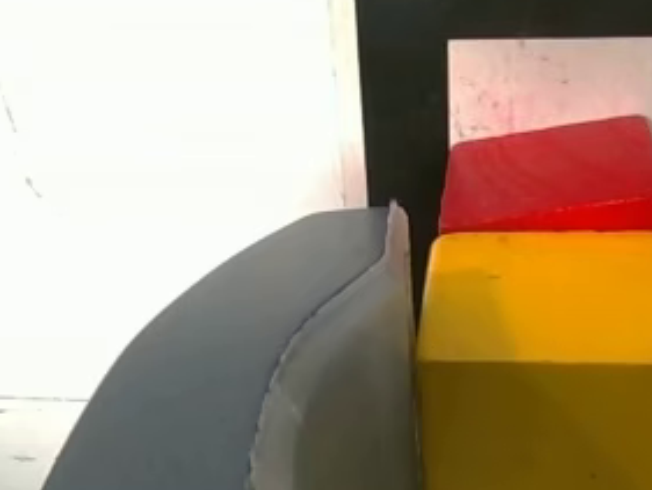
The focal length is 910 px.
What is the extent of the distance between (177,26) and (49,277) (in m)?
0.07

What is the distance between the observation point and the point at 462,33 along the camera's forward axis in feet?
0.59

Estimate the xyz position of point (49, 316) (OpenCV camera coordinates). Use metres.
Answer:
(-0.068, 0.018, 0.230)

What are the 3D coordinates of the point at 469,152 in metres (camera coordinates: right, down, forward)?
(0.029, -0.019, 0.183)

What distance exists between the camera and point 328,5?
183mm

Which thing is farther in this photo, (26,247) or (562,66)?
(26,247)

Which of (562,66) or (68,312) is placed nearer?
(562,66)

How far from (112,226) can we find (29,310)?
35 mm

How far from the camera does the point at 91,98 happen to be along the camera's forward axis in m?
0.20

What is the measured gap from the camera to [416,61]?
185mm

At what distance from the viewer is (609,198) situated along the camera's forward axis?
151 millimetres

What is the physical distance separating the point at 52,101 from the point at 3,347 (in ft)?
0.23

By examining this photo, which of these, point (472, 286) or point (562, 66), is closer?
point (472, 286)

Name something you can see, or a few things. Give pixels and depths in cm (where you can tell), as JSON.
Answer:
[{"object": "red cube", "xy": [555, 177], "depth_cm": 16.3}, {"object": "yellow cube", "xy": [555, 405]}]

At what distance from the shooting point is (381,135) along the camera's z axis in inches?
7.62

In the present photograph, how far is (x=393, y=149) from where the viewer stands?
19.4 centimetres

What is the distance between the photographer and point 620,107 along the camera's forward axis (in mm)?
182

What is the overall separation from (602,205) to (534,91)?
0.04 meters
